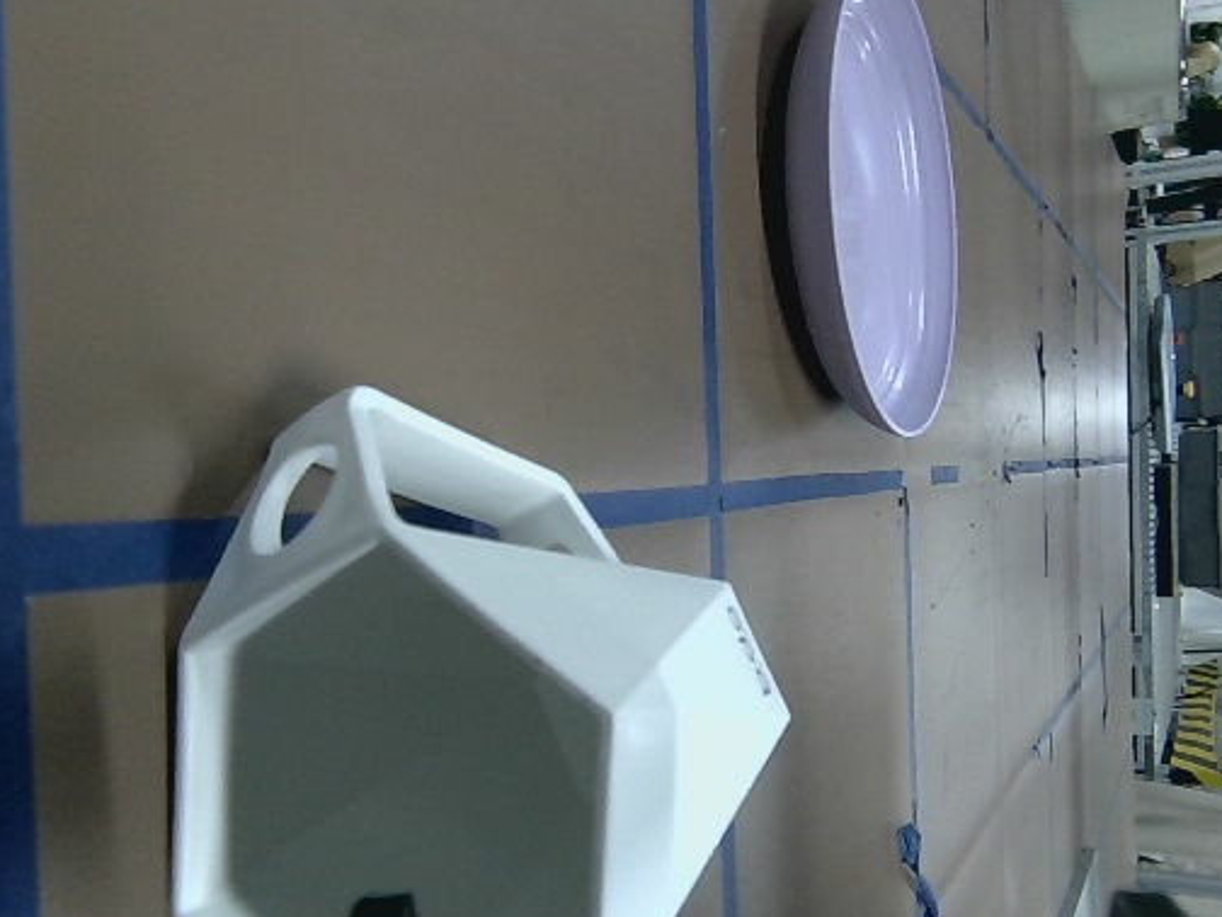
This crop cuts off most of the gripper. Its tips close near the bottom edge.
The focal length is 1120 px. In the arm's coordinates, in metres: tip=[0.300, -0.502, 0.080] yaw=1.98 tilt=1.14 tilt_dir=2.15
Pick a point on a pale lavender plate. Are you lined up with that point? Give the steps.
Pale lavender plate: pixel (871, 178)
Spot straight below the gripper: (680, 895)
Error right in the image ≈ 0.337 m
Error up in the image ≈ 0.222 m
Image right, in the arm's axes = (cos(yaw), sin(yaw)) = (cos(1.98), sin(1.98)) = (-0.398, 0.917)
Image up, in the arm's axes = (-sin(yaw), cos(yaw)) = (-0.917, -0.398)
Move = error right * image right + error up * image up = 0.337 * (-0.398, 0.917) + 0.222 * (-0.917, -0.398) = (-0.338, 0.221) m
Target = tip + move = (0.300, -0.502) + (-0.338, 0.221) = (-0.038, -0.281) m
Distance to move = sqrt((-0.338)^2 + 0.221^2) = 0.404 m
Lined up (within 0.02 m)? 0.404 >= 0.02, so no
